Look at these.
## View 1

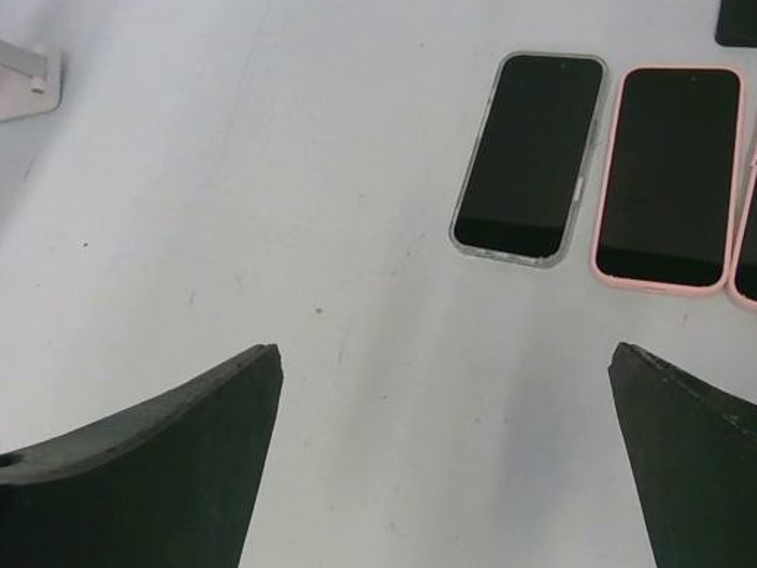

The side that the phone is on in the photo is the right.
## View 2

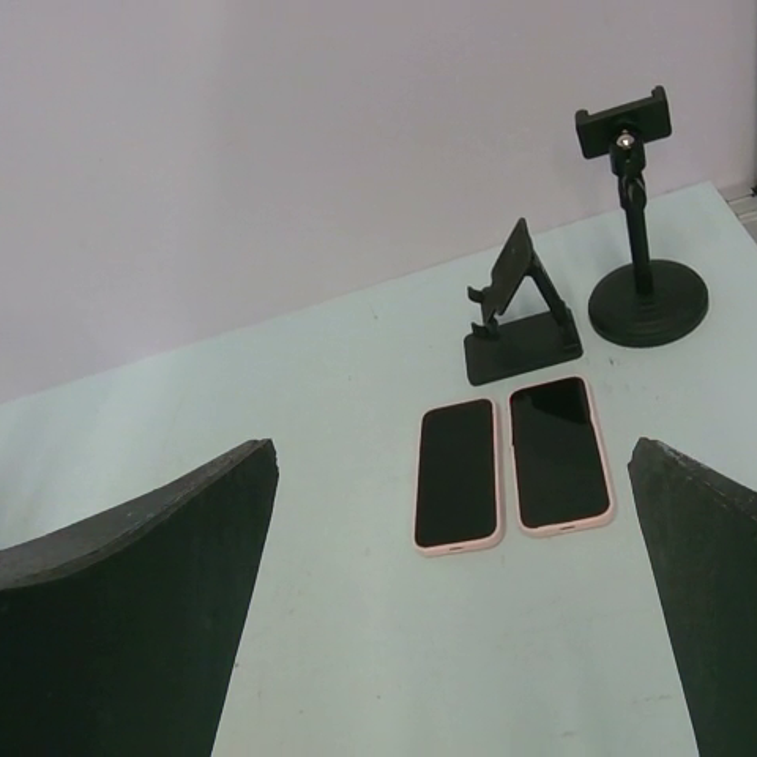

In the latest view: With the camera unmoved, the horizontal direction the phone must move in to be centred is left.
